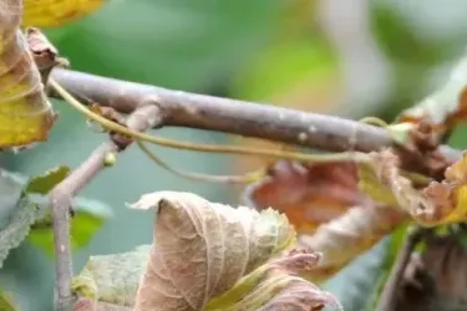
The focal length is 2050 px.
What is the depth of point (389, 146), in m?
0.46
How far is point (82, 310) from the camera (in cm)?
39.7
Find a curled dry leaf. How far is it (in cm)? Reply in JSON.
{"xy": [177, 286], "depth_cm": 38.5}
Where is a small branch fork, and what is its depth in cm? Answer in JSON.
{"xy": [74, 188], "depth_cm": 41.7}
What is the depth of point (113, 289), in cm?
40.1
